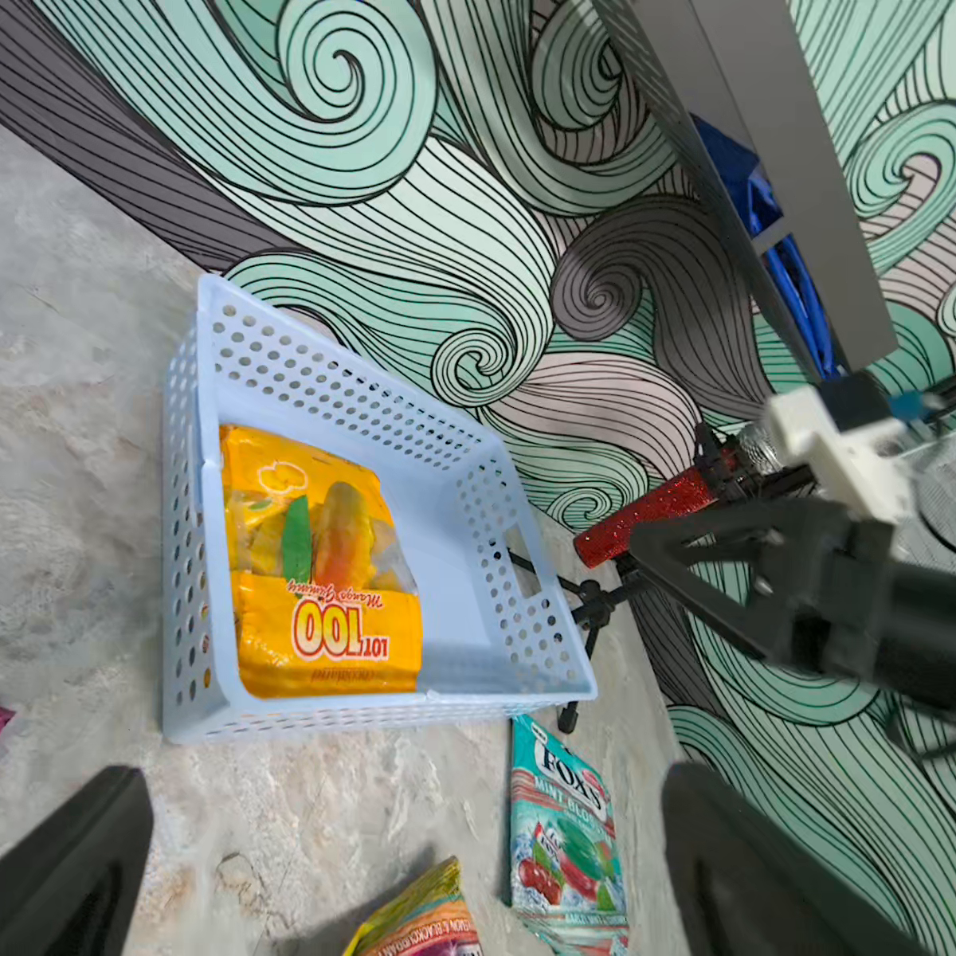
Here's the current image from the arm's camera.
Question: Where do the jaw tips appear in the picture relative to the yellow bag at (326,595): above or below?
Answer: below

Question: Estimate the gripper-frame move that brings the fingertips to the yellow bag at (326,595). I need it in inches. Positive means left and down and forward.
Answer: [1.8, 4.2, 7.4]

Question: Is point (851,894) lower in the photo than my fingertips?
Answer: yes

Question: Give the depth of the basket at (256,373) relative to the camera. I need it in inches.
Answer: 16.0

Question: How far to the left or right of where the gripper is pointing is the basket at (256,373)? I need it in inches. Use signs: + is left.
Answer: 4.4

